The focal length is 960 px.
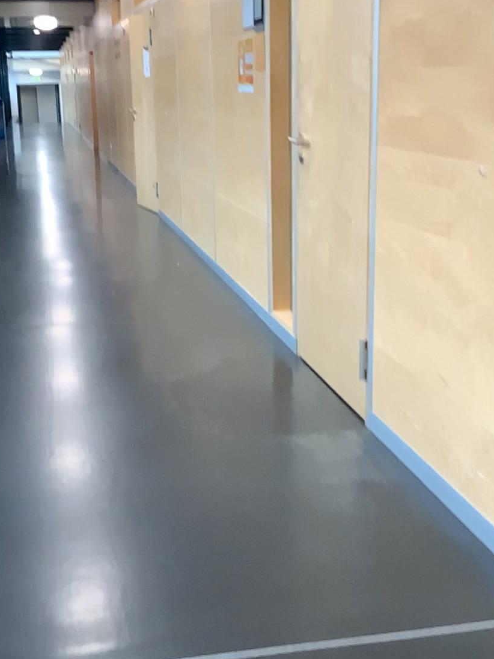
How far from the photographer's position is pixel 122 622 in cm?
240

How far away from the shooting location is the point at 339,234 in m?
3.94

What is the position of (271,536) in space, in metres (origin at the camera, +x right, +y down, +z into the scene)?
(0.07, 0.61, 2.86)

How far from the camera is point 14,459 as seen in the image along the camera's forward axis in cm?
344

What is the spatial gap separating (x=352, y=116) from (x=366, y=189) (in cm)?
30

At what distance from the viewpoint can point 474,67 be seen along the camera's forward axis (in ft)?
8.62

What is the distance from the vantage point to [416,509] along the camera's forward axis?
9.97 feet

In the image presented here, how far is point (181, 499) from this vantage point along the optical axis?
3.11 m

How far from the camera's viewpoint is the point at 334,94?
3915 millimetres

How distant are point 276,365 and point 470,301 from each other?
1951 mm

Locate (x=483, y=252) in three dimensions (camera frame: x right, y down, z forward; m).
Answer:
(0.65, -0.21, 2.67)

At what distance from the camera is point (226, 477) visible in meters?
3.29

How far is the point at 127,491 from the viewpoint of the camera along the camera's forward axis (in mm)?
3176

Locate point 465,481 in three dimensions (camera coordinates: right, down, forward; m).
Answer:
(0.65, 0.46, 2.90)
